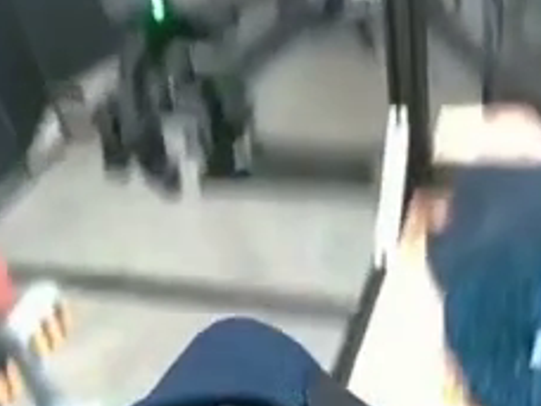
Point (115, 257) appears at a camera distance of 2.28 m.
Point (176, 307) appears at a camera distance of 2.04 m.
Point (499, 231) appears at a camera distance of 0.75 m.
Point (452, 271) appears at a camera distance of 0.75 m.
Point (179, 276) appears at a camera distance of 2.15 m.
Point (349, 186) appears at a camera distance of 0.97 m.
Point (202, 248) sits 2.23 m from the camera.
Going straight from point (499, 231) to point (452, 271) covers 0.06 m.
